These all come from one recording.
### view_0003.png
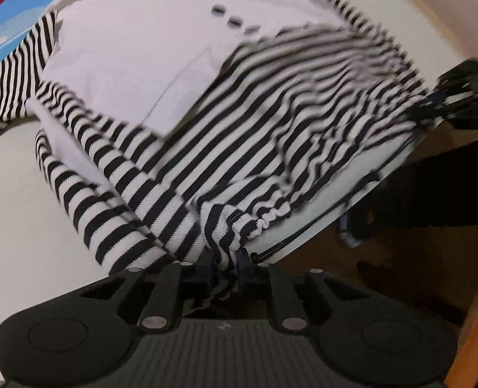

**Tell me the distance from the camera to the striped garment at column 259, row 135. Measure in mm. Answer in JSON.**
{"answer_mm": 208}

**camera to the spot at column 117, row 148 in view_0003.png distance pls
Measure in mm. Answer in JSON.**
{"answer_mm": 185}

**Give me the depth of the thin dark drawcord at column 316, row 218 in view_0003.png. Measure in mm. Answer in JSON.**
{"answer_mm": 201}

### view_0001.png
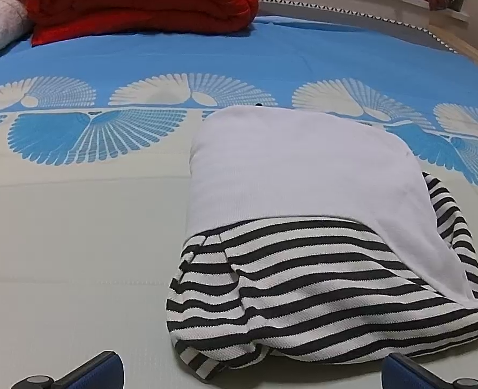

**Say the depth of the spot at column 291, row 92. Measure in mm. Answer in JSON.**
{"answer_mm": 704}

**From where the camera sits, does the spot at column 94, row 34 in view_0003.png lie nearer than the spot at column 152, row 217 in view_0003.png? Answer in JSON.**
{"answer": false}

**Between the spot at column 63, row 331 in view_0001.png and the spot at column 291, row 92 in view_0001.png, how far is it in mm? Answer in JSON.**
{"answer_mm": 557}

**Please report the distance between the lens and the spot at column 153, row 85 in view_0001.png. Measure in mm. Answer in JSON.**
{"answer_mm": 678}

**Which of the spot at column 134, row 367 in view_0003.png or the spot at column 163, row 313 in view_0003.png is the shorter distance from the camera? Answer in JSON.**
{"answer": "spot at column 134, row 367 in view_0003.png"}

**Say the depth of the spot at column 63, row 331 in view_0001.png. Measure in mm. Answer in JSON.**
{"answer_mm": 300}

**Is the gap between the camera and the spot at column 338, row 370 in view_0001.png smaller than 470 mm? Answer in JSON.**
{"answer": true}

